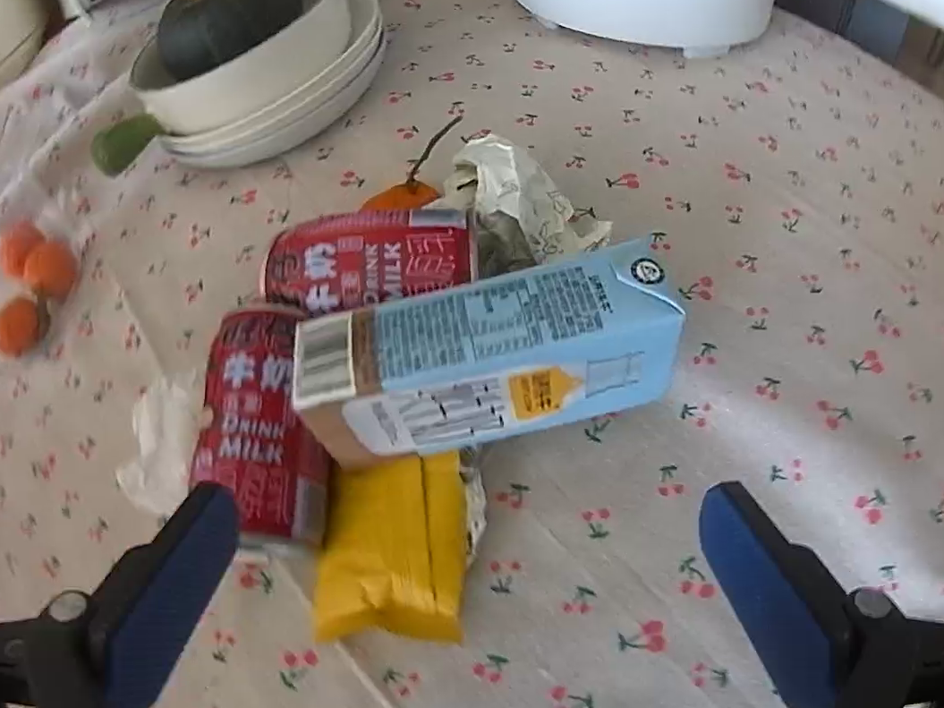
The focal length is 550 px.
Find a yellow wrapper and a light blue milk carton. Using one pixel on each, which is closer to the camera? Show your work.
Yellow wrapper: pixel (394, 558), depth ≈ 17.8 cm
Light blue milk carton: pixel (491, 360), depth ≈ 15.2 cm
Comparison: 15.2 < 17.8
Closer to the camera: light blue milk carton
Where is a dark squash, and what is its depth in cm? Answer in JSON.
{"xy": [232, 11], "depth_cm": 26.0}
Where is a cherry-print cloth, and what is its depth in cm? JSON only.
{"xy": [803, 200], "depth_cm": 25.3}
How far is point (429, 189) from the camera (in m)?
0.261
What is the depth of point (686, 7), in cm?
29.6
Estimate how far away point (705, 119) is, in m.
0.295
